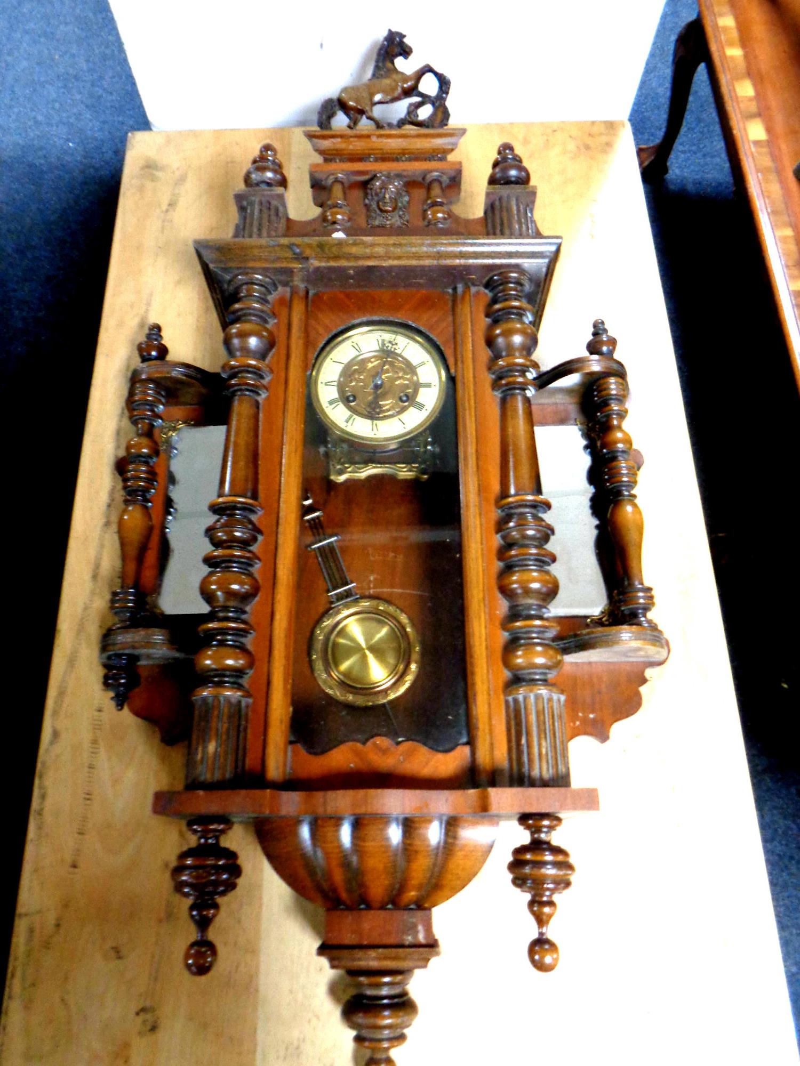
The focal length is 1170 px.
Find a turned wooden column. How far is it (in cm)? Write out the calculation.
Position in the image: (528, 595)
Endpoints: (506, 269), (549, 968)
Apparent size = sqrt((549 - 506)**2 + (968 - 269)**2) = 700 px
Physical size ~ 67.8 cm
Depth = focal length * physical size / apparent size = 1170 * 67.8 / 700 = 113.3 cm
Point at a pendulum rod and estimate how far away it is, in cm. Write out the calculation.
Position in the image: (327, 554)
Endpoints: (305, 493), (344, 600)
Apparent size = sqrt((344 - 305)**2 + (600 - 493)**2) = 114 px
Physical size ~ 11.9 cm
Depth = focal length * physical size / apparent size = 1170 * 11.9 / 114 = 122.1 cm
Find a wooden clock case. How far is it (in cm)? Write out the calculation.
Position in the image: (269, 588)
Endpoints: (371, 1062), (384, 134)
Apparent size = sqrt((384 - 371)**2 + (1062 - 134)**2) = 928 px
Physical size ~ 95.7 cm
Depth = focal length * physical size / apparent size = 1170 * 95.7 / 928 = 120.7 cm
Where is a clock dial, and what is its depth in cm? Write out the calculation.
Position in the image: (378, 381)
Endpoints: (311, 396), (446, 368)
Apparent size = sqrt((446 - 311)**2 + (396 - 368)**2) = 138 px
Physical size ~ 15.1 cm
Depth = focal length * physical size / apparent size = 1170 * 15.1 / 138 = 128.0 cm
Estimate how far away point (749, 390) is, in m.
1.638
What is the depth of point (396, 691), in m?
1.180
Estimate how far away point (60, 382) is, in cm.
165.4
